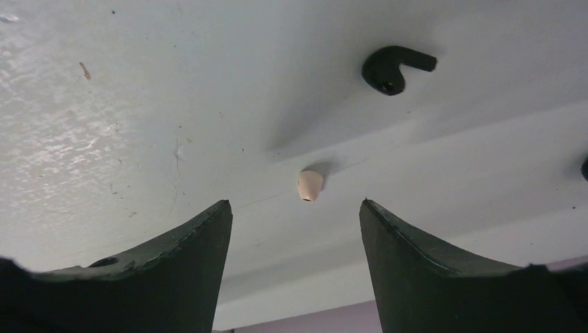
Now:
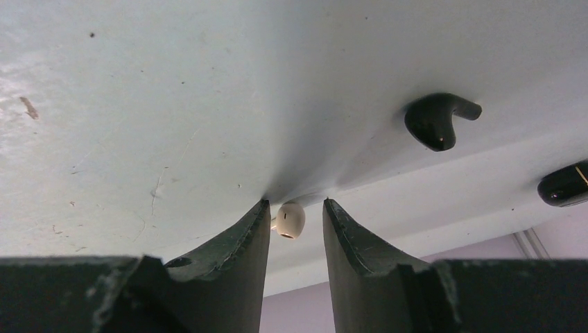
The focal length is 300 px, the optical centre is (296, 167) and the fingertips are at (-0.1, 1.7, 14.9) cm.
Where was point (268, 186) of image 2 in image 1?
[269, 152]
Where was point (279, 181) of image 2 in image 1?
[278, 145]
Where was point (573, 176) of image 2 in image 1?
out of view
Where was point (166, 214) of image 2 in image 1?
[191, 180]
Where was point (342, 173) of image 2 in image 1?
[338, 139]
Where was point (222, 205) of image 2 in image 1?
[234, 172]
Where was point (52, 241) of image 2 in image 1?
[112, 203]
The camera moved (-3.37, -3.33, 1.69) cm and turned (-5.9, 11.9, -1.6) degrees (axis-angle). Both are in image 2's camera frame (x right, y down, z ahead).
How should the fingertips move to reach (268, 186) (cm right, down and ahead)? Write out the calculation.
Same point in image 1: (269, 152)
Lens distortion: small
With the camera's turn undone = (269, 152) rotated by (5.9, -11.9, 1.6) degrees = (204, 118)
Parallax in y = 118 - 186 = -68 px
Pixels from centre = 118 - 167 = -49 px
Depth = (focal length * move down - pixels from centre * move ahead) / parallax = (300 * (-3.33) - (-49) * 1.69) / (-68) = (-999 - (-82.81)) / (-68) = -916.19 / (-68) = 13.5 cm
Right of the camera = (x - centre x) * depth / focal length = (268 - 296) * 13.5 / 300 = -1.3 cm
Down from the camera = (y - centre y) * depth / focal length = (186 - 167) * 13.5 / 300 = 0.9 cm
From the fingertips = (right, down, depth) - fingertips = (-1.3, 0.9, 13.5) - (-0.1, 1.7, 14.9) = (-1.2, -0.8, -1.4) cm
Would the fingertips close on that exact spot? maybe
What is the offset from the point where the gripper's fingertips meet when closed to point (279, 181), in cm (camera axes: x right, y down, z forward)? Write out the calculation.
Same point in image 1: (278, 145)
Lens distortion: small
With the camera's turn undone = (278, 145) rotated by (5.9, -11.9, 1.6) degrees = (214, 111)
Parallax in y = 111 - 181 = -70 px
Pixels from centre = 111 - 167 = -56 px
Depth = (focal length * move down - pixels from centre * move ahead) / parallax = (300 * (-3.33) - (-56) * 1.69) / (-70) = (-999 - (-94.64)) / (-70) = -904.36 / (-70) = 12.9 cm
Right of the camera = (x - centre x) * depth / focal length = (279 - 296) * 12.9 / 300 = -0.7 cm
Down from the camera = (y - centre y) * depth / focal length = (181 - 167) * 12.9 / 300 = 0.6 cm
From the fingertips = (right, down, depth) - fingertips = (-0.7, 0.6, 12.9) - (-0.1, 1.7, 14.9) = (-0.6, -1.1, -2.0) cm
Would the fingertips close on that exact spot? no
